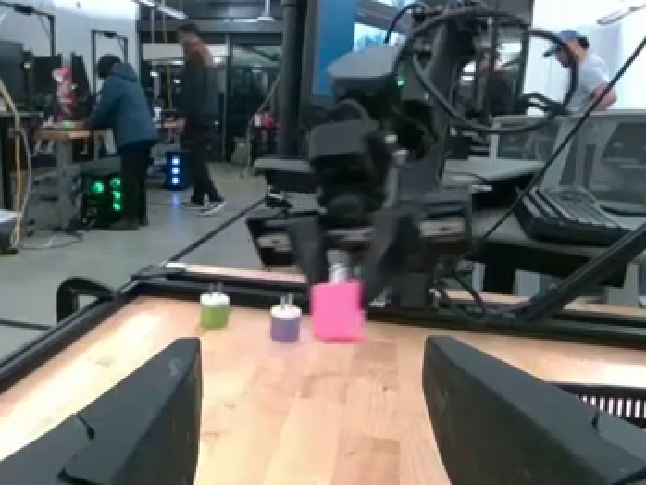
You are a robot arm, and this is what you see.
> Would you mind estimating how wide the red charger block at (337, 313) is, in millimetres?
37mm
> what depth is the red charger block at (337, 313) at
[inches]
16.7in
